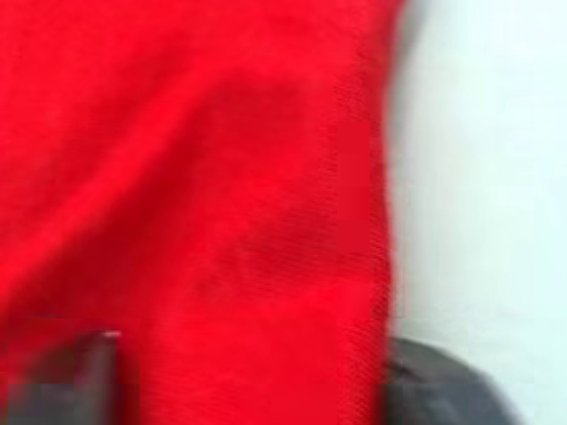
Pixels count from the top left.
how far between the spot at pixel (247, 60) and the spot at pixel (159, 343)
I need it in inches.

Approx. 1.5 inches

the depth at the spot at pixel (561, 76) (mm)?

Approx. 120 millimetres

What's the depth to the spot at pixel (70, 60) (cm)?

Approx. 10.9 centimetres

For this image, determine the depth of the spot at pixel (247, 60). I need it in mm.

Approx. 104 millimetres

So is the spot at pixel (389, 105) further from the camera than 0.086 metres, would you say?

Yes

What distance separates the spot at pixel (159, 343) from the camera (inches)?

Approx. 3.5 inches

